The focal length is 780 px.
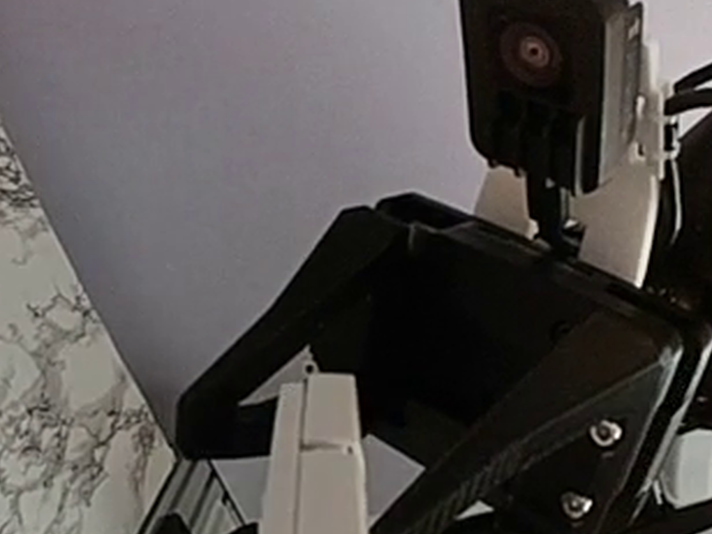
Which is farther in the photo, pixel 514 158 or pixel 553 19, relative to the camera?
pixel 514 158

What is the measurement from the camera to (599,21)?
148 mm

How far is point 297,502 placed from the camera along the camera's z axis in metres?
0.109

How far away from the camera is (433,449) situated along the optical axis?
21.5 centimetres

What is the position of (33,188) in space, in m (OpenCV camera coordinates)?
(-0.299, -0.080, 0.688)

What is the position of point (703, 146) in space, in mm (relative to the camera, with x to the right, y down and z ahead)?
(112, -42, 236)

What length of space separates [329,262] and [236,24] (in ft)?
1.639

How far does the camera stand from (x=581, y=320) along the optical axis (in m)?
0.183

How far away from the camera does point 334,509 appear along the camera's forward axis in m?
0.107

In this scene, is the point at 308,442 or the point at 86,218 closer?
the point at 308,442

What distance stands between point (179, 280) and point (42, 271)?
0.437ft

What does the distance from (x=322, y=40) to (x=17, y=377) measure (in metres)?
0.365

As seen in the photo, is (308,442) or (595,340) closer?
(308,442)

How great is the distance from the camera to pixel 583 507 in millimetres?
178

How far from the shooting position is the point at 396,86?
2.128ft

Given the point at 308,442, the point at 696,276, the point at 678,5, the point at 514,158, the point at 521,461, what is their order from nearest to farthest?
the point at 308,442, the point at 521,461, the point at 514,158, the point at 696,276, the point at 678,5

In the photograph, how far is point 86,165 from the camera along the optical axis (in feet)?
2.238

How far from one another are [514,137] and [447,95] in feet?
1.571

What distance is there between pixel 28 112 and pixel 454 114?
1.247 feet

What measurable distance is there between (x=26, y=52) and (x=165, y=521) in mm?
442

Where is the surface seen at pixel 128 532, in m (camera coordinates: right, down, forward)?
(-0.186, 0.214, 0.591)

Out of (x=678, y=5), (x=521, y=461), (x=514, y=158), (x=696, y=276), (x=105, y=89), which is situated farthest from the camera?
(x=105, y=89)

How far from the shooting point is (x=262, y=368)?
173 mm
